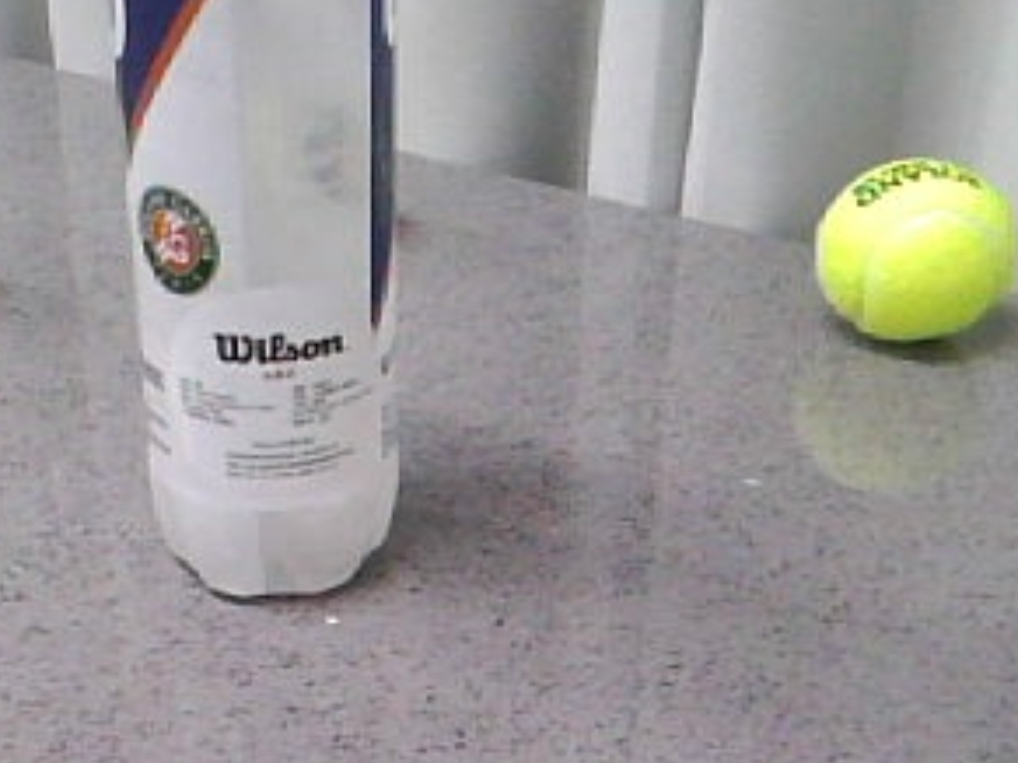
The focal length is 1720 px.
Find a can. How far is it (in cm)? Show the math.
Location: (264, 201)
Edges: (126, 215), (395, 194)
Size in the image = √((395 − 126)² + (215 − 194)²) = 270 px
Actual size ≈ 7.2 cm
Distance from the camera = focal length × actual size ÷ size in the image = 1720 × 7.2 ÷ 270 = 45.9 cm
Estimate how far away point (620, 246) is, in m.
0.732
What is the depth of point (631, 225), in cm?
75.0
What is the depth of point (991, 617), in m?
0.495
